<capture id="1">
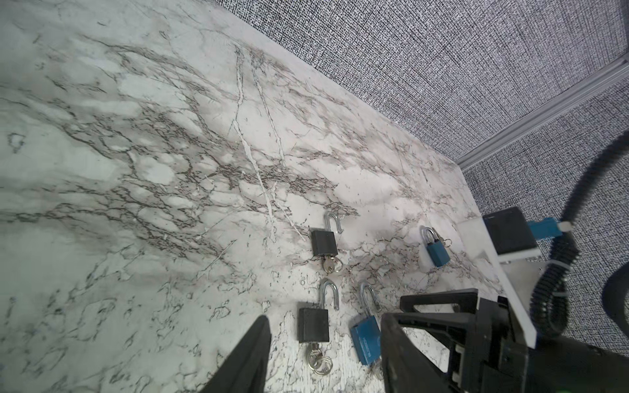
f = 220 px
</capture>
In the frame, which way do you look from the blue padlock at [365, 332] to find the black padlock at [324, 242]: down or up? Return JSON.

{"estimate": "up"}

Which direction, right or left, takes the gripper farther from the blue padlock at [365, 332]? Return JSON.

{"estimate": "left"}

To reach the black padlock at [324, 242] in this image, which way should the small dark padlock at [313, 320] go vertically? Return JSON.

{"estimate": "up"}

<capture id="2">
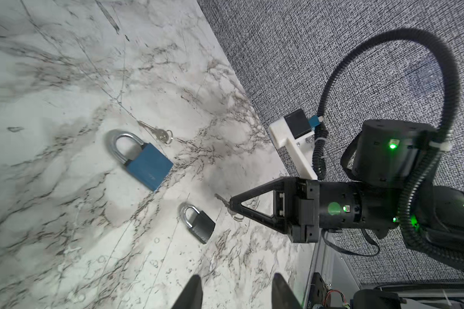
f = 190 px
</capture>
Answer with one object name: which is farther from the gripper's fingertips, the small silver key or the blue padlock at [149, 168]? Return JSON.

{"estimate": "small silver key"}

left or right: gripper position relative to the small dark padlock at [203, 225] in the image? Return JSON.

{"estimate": "right"}

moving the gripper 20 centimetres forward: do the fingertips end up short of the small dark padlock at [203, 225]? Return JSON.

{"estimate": false}

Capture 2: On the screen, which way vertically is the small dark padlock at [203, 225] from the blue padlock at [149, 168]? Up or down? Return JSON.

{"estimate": "down"}

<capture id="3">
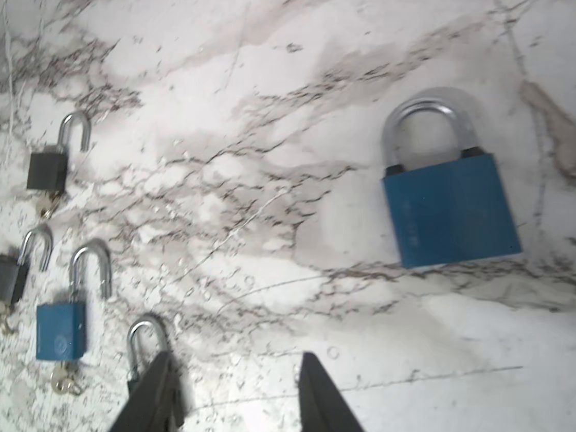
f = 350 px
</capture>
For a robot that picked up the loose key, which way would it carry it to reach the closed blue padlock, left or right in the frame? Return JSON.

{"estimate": "left"}

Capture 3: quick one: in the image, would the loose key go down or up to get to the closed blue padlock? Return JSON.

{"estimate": "down"}

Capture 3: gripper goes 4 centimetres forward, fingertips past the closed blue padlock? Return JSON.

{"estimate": false}

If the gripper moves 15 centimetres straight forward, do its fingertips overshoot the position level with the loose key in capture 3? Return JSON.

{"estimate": true}

